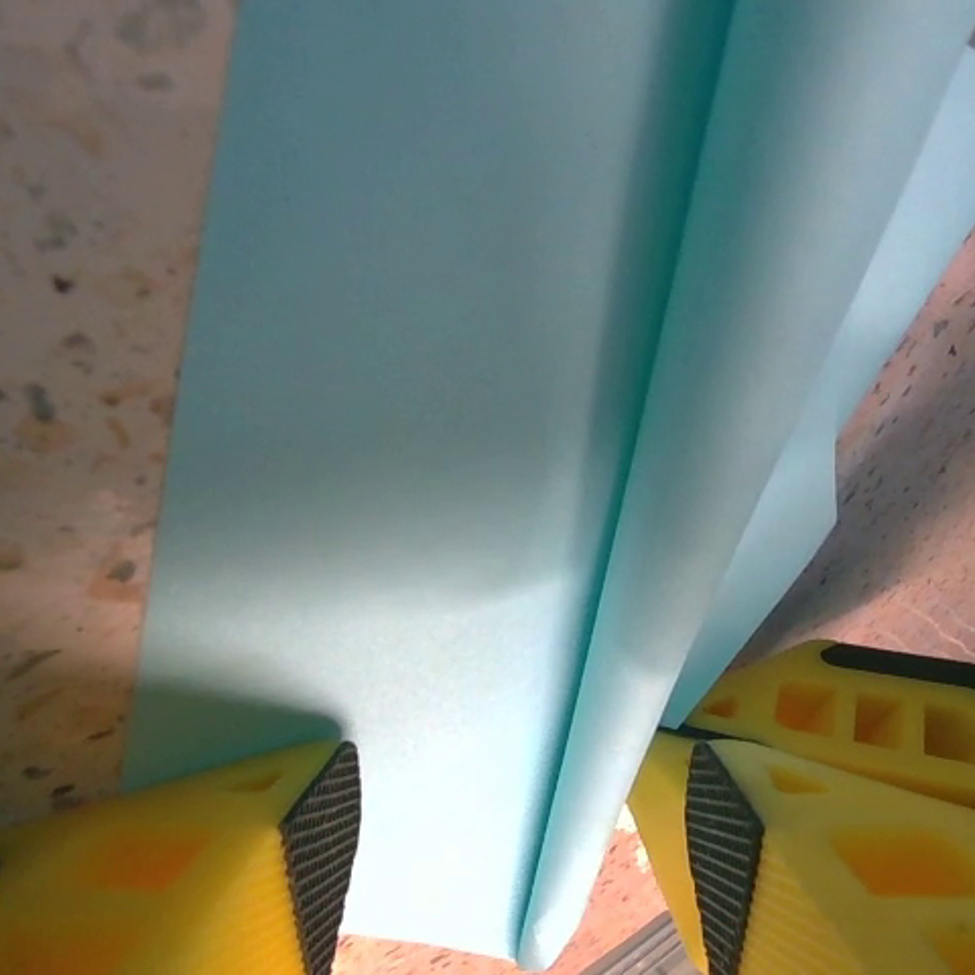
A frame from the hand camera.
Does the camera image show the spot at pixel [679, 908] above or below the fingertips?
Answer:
Below.
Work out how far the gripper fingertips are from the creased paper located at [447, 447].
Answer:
4.3 centimetres.
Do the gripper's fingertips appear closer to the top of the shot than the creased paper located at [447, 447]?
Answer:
No.
